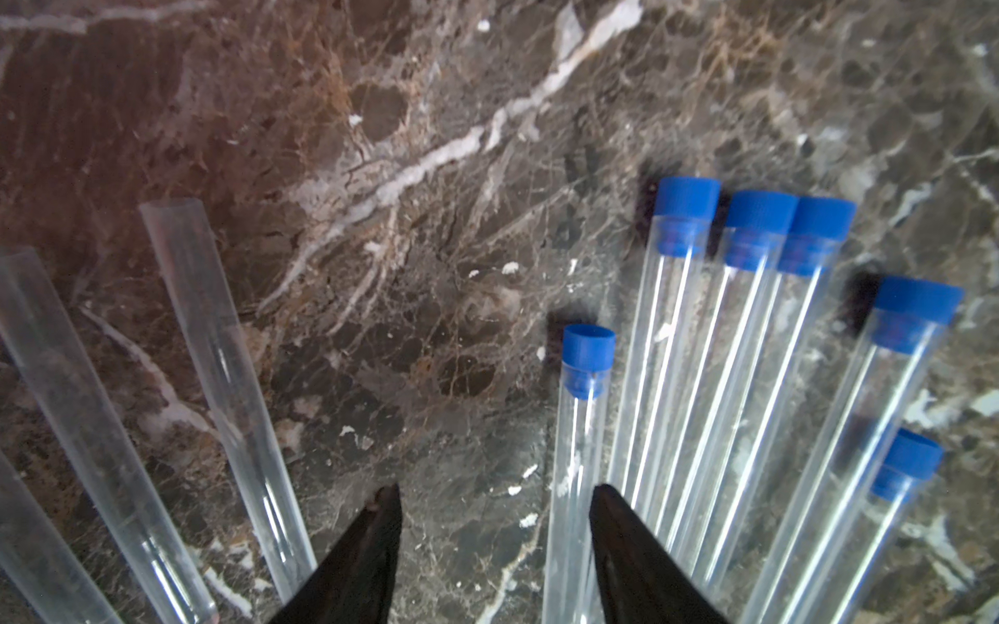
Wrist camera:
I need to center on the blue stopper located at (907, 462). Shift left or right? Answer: right
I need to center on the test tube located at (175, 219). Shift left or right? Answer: left
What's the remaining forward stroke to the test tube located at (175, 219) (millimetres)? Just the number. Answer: 54
